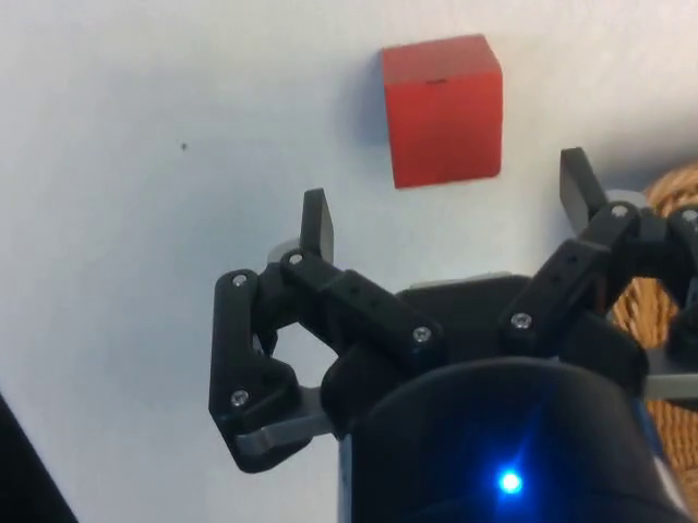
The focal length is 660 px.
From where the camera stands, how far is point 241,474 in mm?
496

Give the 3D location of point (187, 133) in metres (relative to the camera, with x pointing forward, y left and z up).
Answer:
(0.340, 0.084, 0.071)

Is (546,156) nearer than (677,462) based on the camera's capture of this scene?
Yes

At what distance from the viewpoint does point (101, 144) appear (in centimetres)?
34.3

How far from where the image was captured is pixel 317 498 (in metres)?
0.512

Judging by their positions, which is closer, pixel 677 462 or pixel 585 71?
pixel 585 71

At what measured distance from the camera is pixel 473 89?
276 millimetres

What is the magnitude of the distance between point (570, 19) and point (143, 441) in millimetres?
382

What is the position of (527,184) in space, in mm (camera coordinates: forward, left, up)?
(358, -95, 48)

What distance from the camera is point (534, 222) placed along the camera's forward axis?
14.64 inches

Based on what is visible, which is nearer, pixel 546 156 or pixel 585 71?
pixel 585 71

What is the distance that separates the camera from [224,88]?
0.327 metres

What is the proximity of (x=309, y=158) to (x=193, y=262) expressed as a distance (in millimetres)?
95

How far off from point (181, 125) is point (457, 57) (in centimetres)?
14.2

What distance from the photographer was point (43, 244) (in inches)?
14.88

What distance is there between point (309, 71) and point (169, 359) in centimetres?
21.0

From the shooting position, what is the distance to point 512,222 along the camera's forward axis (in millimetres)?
372

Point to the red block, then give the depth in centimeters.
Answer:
[442,109], 28.0 centimeters
